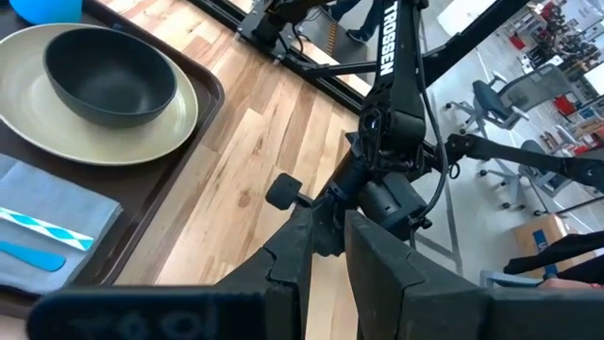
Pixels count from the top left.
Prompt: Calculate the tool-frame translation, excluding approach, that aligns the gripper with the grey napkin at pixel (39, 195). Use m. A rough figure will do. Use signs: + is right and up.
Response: (-0.31, -0.09)

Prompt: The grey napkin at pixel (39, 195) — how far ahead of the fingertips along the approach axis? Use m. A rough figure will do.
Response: 0.22

